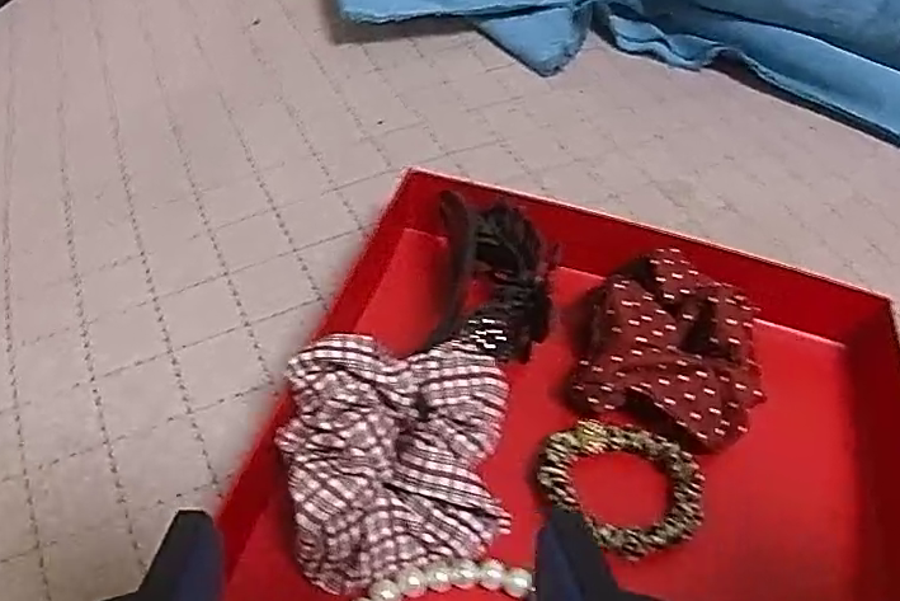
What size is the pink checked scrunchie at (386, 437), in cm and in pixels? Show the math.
Physical span ~ 7.2 cm
Edge pixels: (390, 356), (394, 575)
Span in the image = sqrt((394 - 390)**2 + (575 - 356)**2) = 219 px
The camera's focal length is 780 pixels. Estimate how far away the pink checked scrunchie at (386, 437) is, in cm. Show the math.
Distance from the camera = focal length * physical span / span in the image = 780 * 7.2 / 219 = 25.6 cm
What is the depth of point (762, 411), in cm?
29.7
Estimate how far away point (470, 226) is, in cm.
30.8
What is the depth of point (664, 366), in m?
0.28
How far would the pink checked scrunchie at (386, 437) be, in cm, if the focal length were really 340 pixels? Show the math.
Distance from the camera = focal length * physical span / span in the image = 340 * 7.2 / 219 = 11.2 cm
